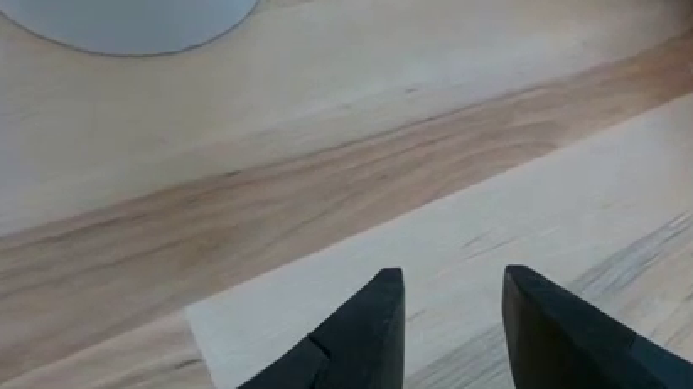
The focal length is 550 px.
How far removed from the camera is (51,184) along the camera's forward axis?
0.151 m

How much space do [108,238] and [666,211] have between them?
0.607ft

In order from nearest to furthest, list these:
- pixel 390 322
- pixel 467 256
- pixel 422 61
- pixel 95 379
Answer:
pixel 390 322 < pixel 95 379 < pixel 467 256 < pixel 422 61

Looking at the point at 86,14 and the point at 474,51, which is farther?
the point at 474,51

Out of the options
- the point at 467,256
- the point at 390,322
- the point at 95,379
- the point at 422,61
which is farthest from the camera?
the point at 422,61

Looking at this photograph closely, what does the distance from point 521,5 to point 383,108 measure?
0.282 ft

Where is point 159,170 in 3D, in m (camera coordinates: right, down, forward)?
(-0.052, -0.007, 0.159)

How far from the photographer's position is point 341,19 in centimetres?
19.6

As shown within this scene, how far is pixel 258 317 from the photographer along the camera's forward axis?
0.147 m

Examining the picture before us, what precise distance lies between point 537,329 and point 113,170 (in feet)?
0.399

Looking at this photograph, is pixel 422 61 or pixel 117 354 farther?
pixel 422 61

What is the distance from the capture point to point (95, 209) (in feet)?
0.494

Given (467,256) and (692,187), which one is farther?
(692,187)

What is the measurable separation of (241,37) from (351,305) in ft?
0.405

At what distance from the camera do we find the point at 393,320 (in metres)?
0.083

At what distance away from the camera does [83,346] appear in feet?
0.447

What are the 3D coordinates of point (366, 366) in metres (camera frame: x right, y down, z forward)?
(0.003, 0.021, 0.067)

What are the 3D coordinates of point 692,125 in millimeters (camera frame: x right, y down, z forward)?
(144, -29, 213)

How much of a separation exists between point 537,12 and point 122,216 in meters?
0.175

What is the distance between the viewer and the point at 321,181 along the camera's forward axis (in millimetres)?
168

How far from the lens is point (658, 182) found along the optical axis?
0.196 metres

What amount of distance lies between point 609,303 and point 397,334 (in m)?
0.114

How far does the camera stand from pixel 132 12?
154 millimetres
